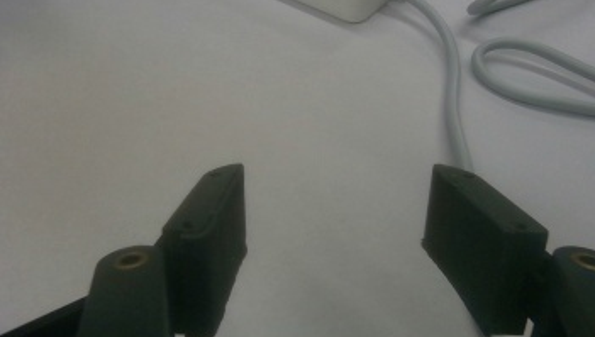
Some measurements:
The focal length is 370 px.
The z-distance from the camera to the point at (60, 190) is 20.6 centimeters.
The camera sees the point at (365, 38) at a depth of 26.4 centimeters.
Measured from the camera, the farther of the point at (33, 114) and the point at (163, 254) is the point at (33, 114).
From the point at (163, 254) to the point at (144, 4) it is 30.3 centimeters.
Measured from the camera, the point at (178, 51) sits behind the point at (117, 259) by 20.2 centimeters.
